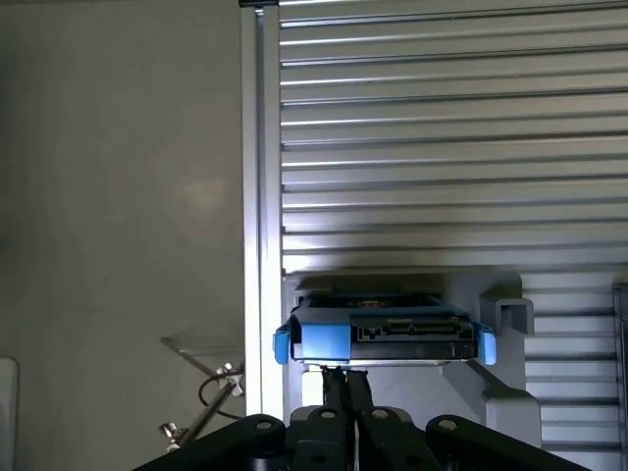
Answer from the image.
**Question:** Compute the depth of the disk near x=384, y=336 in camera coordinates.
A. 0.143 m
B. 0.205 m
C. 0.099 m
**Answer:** B

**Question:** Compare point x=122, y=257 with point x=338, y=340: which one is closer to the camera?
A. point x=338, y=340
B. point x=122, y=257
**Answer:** A

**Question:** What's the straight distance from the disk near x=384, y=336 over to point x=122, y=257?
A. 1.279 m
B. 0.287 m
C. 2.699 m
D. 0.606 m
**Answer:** A

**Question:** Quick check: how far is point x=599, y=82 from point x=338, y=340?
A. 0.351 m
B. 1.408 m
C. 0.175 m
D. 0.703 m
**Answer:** A

